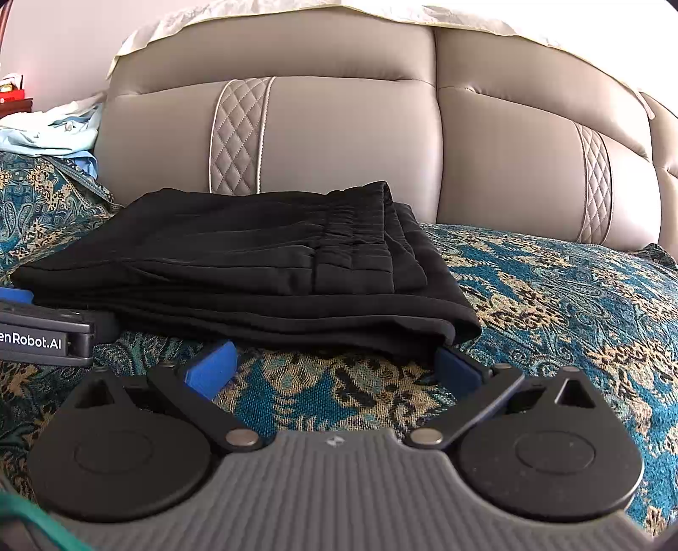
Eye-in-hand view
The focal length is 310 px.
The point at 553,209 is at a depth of 46.9 cm.
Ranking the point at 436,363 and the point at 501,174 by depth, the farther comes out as the point at 501,174.
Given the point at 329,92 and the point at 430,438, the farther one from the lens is the point at 329,92.
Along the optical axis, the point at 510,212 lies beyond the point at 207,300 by 31.8 cm.
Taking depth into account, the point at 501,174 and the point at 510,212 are 6.7 cm apart.
